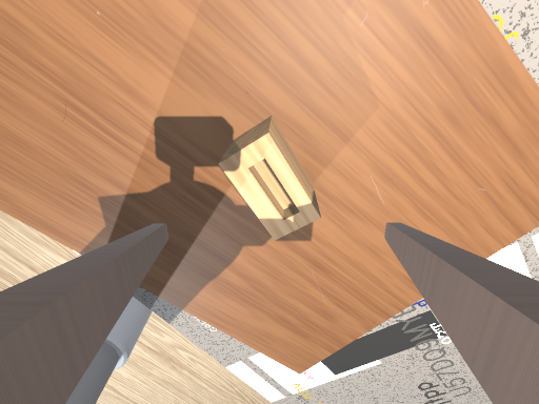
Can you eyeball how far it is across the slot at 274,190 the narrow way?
1.3 cm

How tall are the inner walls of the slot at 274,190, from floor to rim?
1.6 cm

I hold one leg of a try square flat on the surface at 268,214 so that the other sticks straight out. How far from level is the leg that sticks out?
90 deg

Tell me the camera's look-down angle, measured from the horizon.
62 deg

